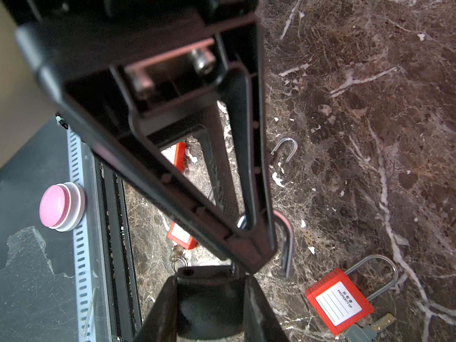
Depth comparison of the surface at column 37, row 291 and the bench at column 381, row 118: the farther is the surface at column 37, row 291.
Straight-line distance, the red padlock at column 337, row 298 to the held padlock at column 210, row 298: 17.9 cm.
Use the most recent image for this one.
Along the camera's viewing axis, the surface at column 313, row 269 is 22.8 cm out.
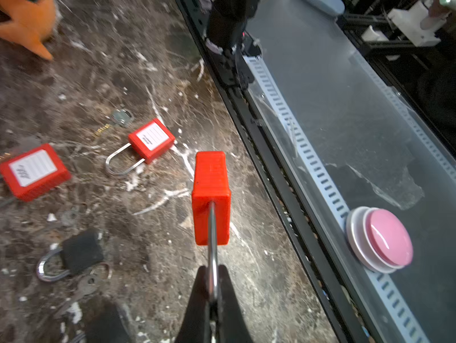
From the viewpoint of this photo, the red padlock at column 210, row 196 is 9.7 cm away.
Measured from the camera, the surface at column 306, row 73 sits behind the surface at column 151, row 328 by 26.2 cm.
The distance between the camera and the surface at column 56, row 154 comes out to 19.0 cm.
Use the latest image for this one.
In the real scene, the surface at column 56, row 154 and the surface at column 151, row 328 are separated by 19.1 cm, point to point.
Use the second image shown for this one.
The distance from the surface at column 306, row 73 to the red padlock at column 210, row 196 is 45.2 cm.
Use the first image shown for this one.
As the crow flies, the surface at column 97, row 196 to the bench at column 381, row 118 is 43.7 cm.
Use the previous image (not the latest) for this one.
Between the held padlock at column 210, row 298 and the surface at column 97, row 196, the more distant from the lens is the surface at column 97, row 196.
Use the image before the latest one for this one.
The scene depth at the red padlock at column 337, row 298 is 20.1 cm.
